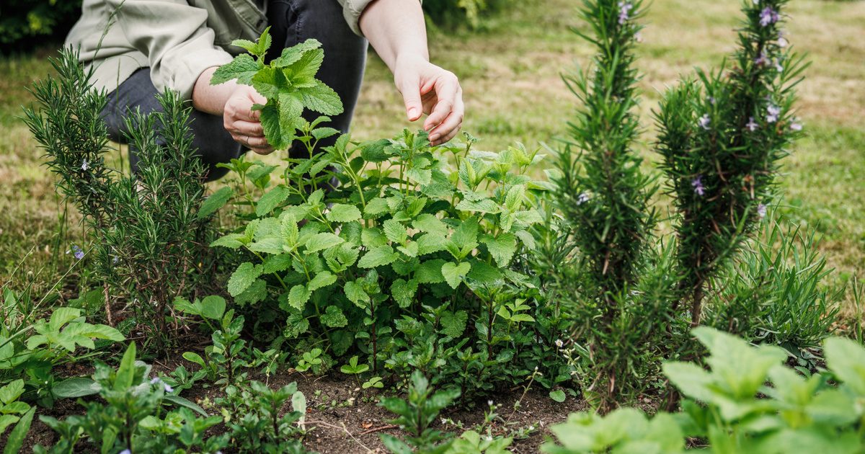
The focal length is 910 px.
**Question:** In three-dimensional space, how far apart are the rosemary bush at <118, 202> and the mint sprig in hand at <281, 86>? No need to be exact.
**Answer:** 1 foot

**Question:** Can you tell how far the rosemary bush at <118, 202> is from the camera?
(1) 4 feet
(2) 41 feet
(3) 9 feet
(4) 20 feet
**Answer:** (1)

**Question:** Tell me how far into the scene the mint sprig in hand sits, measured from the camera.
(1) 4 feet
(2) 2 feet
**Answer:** (1)

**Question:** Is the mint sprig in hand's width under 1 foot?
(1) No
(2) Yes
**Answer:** (2)

